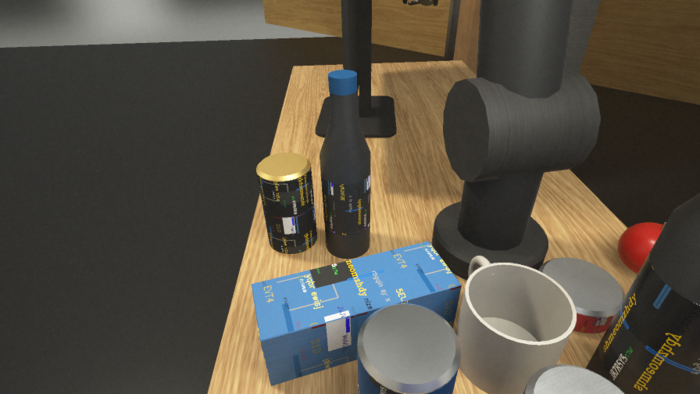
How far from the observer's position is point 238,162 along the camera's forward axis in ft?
6.868

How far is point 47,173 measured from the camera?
2.042 meters

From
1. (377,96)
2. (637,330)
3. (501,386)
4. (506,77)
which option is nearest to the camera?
(637,330)

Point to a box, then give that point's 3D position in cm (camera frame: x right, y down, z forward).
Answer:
[339,303], at (-1.0, 9.8, 36.1)

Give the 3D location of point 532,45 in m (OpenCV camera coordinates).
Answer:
(0.163, -0.135, 0.351)

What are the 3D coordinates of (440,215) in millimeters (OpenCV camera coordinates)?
(121, 25, 525)

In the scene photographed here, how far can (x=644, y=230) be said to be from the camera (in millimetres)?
456

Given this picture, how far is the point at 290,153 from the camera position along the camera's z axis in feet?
1.621

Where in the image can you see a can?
(287, 202)

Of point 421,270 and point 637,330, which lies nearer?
point 637,330

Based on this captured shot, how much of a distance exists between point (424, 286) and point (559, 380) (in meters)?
0.148

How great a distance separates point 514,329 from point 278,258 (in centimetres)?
29.1

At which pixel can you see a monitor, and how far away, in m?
(381, 105), 0.918 m

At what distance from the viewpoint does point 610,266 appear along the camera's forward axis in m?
0.489

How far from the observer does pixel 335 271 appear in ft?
1.295

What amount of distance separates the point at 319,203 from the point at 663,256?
1.426 ft

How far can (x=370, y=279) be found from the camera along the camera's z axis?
0.385 meters

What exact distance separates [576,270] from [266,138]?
2.078 meters

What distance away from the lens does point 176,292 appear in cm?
135.1

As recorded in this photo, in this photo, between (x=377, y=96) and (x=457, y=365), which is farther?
(x=377, y=96)
